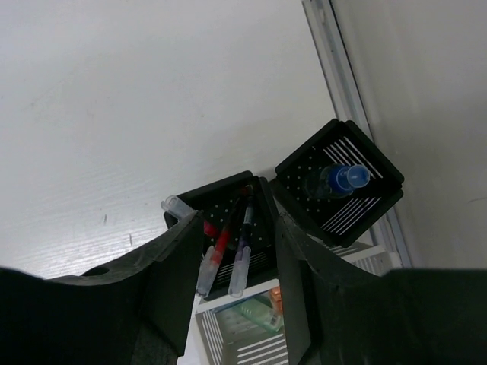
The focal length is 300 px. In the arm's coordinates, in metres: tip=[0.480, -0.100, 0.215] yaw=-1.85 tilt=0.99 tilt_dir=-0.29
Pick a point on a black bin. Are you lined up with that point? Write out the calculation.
Black bin: pixel (217, 187)
Where the gripper would land, going straight down: (241, 218)
Gap right in the picture ≈ -0.018 m
Gap up in the picture ≈ 0.024 m
Picture right, in the arm's axes = (cos(yaw), sin(yaw)) = (cos(-1.85), sin(-1.85)) = (-0.276, -0.961)
Picture up, in the arm's axes = (-sin(yaw), cos(yaw)) = (0.961, -0.276)
Move = gap right × picture right + gap up × picture up = -0.018 × (-0.276, -0.961) + 0.024 × (0.961, -0.276) = (0.028, 0.011) m
Goal = tip + move = (0.480, -0.100) + (0.028, 0.011) = (0.508, -0.089) m
Distance to move = √(0.028² + 0.011²) = 0.030 m
Lined up (within 0.02 m)? 0.030 ≥ 0.02, so no
